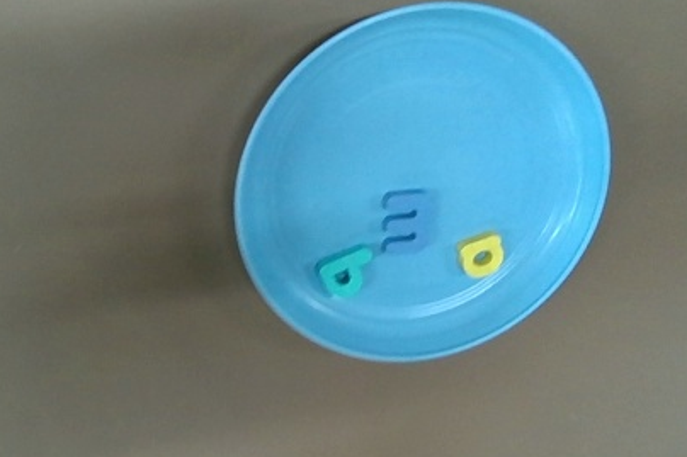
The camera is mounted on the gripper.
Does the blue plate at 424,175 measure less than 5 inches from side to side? No.
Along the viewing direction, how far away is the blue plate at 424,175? ~0.355 metres.
